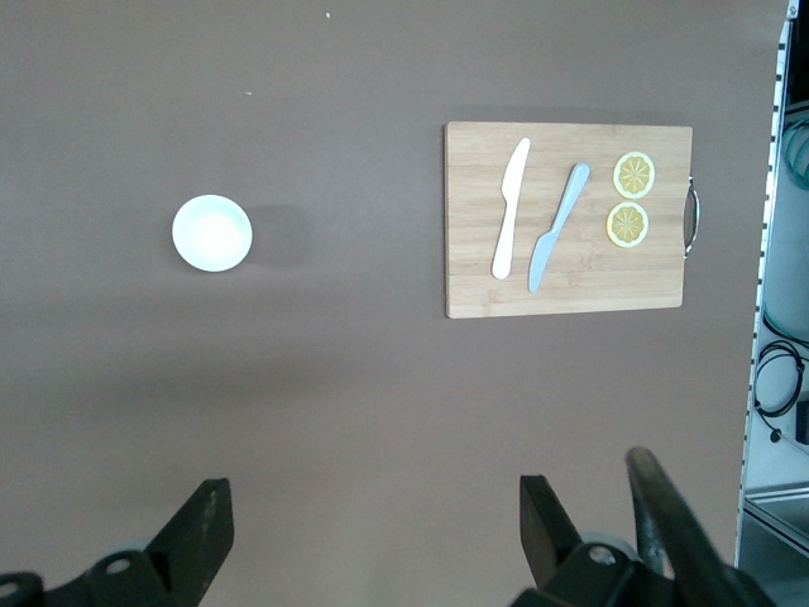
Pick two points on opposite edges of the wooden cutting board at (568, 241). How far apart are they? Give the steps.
True span ≈ 24.0 cm
Opposite edges: (568, 124), (568, 311)
Span in the image = 311 - 124 = 187 px
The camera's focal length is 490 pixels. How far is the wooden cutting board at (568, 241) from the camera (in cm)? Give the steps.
Distance from the camera = focal length × true span / span in the image = 490 × 24.0 / 187 = 62.9 cm
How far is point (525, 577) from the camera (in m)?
0.708
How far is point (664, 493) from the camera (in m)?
0.107
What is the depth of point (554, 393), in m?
0.671
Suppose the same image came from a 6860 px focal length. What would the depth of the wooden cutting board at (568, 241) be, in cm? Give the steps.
Distance from the camera = focal length × true span / span in the image = 6860 × 24.0 / 187 = 880.4 cm
